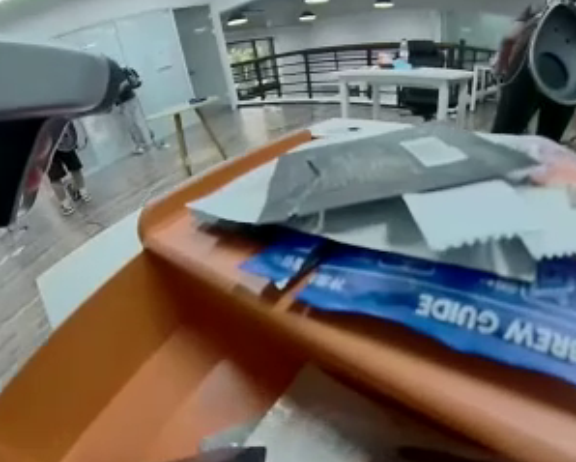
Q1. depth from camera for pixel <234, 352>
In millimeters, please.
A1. Approx. 146 millimeters

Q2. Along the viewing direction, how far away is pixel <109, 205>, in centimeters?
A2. Approx. 296.2 centimeters

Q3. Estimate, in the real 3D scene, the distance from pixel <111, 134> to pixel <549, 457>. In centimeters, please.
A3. Approx. 583.5 centimeters

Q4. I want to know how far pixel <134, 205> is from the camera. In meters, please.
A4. Approx. 2.748 meters

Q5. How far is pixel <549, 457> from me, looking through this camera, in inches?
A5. Approx. 1.3 inches

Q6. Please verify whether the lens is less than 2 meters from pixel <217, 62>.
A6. No

